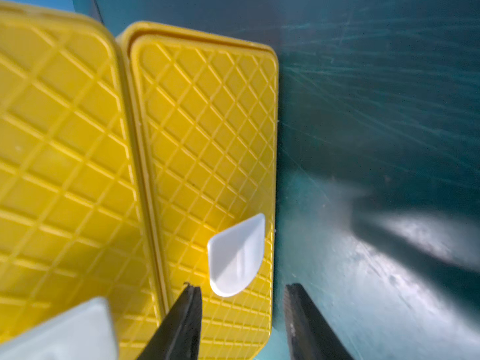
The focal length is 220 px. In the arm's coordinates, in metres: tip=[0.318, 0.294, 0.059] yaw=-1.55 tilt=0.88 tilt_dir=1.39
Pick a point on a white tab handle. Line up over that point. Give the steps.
White tab handle: pixel (237, 255)
Spot straight below the gripper: (311, 256)
Gap right in the picture: about -0.014 m
Gap up in the picture: about 0.013 m
Picture right, in the arm's axes = (cos(yaw), sin(yaw)) = (cos(-1.55), sin(-1.55)) = (0.021, -1.000)
Picture up, in the arm's axes = (-sin(yaw), cos(yaw)) = (1.000, 0.021)
Move = gap right * picture right + gap up * picture up = -0.014 * (0.021, -1.000) + 0.013 * (1.000, 0.021) = (0.013, 0.014) m
New position = tip + move = (0.318, 0.294) + (0.013, 0.014) = (0.331, 0.308) m
Distance to move = sqrt(0.013^2 + 0.014^2) = 0.019 m
Lined up before moving (within 0.02 m)? 0.019 < 0.02, so yes
